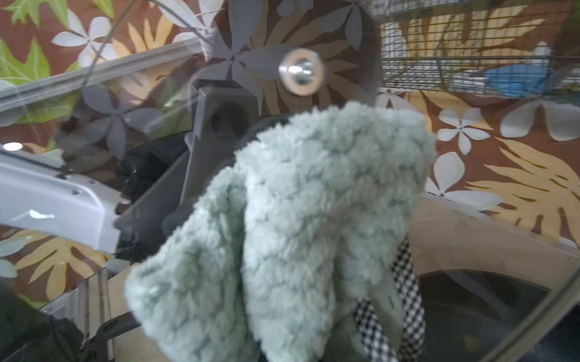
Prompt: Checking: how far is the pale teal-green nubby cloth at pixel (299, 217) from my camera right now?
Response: 6 cm

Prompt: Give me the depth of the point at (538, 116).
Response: 41 cm

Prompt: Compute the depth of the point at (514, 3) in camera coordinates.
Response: 37 cm

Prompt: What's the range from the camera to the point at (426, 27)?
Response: 48 cm

